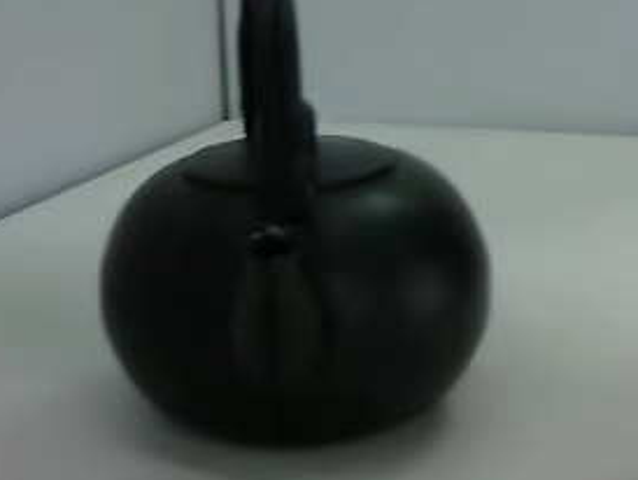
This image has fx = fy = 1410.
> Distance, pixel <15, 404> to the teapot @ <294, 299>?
16.1 centimetres
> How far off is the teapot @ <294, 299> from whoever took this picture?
39.8 centimetres
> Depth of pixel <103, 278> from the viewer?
47.6 centimetres
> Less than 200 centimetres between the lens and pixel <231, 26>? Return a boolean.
true
